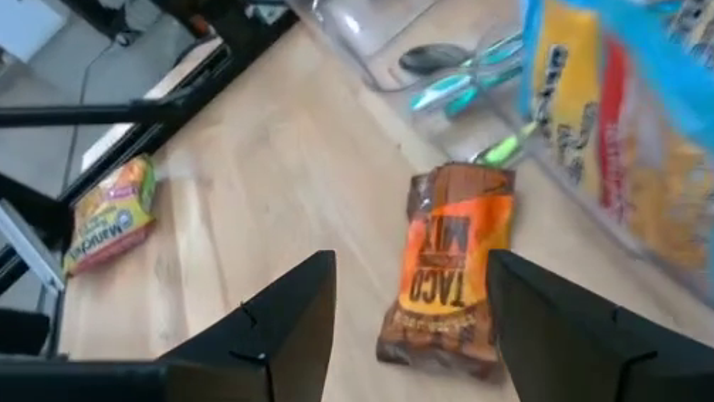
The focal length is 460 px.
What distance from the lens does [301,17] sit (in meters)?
0.57

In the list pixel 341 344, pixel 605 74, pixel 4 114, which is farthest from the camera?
pixel 4 114

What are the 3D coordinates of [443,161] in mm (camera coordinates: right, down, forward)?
(62, -28, 328)

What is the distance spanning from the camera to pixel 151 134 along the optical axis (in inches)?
23.84

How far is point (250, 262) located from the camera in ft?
1.29

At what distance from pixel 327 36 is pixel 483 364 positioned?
39.9 cm

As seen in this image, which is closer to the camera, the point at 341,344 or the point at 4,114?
the point at 341,344

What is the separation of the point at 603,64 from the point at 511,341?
0.363ft

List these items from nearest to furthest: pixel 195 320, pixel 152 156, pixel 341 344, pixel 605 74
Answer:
pixel 605 74 → pixel 341 344 → pixel 195 320 → pixel 152 156

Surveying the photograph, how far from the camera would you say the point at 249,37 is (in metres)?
0.57

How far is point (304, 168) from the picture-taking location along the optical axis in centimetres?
41.7

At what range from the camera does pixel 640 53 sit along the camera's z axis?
12.4cm

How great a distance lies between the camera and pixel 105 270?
20.88 inches

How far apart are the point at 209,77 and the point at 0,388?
1.970ft

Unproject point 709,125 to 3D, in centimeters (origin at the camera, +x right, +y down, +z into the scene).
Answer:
(8.4, -1.8, 10.6)

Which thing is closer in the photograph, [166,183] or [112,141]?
[166,183]

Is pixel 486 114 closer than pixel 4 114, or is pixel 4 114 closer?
pixel 486 114

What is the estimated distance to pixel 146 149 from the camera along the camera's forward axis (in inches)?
24.12

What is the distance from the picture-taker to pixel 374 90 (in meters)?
0.41

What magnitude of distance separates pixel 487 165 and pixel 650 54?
0.520ft

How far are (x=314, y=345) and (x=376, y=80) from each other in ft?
1.20

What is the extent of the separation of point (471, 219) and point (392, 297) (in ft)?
0.24

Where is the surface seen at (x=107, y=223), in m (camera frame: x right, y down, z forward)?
(-0.275, 0.025, 0.509)
